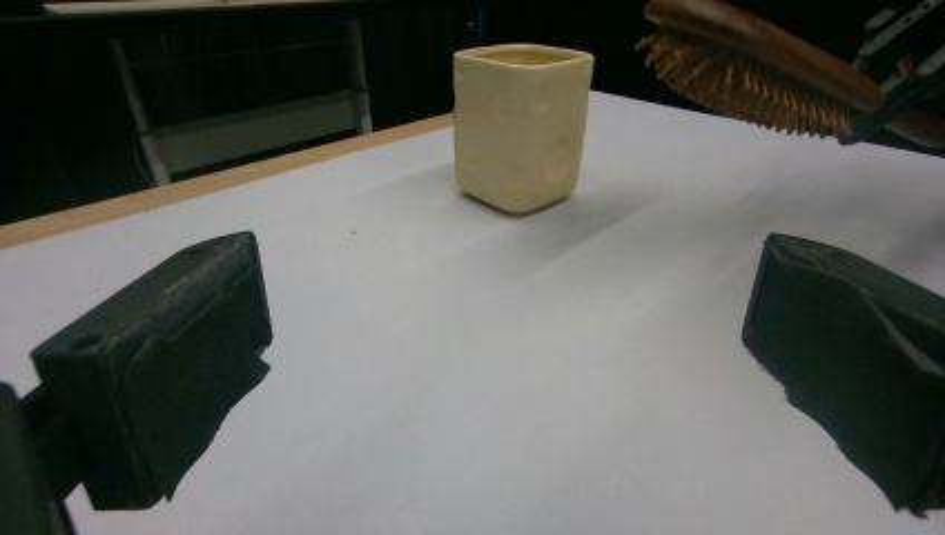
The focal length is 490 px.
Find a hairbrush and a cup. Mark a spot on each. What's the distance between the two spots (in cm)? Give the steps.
Hairbrush: at (756, 76), depth ~ 23.7 cm
Cup: at (520, 125), depth ~ 33.1 cm
Offset across the image ~ 10.8 cm
Depth offset = 33.1 - 23.7 = 9.4 cm
Distance = sqrt(offset across the image**2 + depth offset**2) = sqrt(10.8**2 + 9.4**2) = 14.3 cm
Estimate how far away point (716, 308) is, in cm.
28.0
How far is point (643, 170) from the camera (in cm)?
46.0
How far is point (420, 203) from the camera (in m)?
0.40
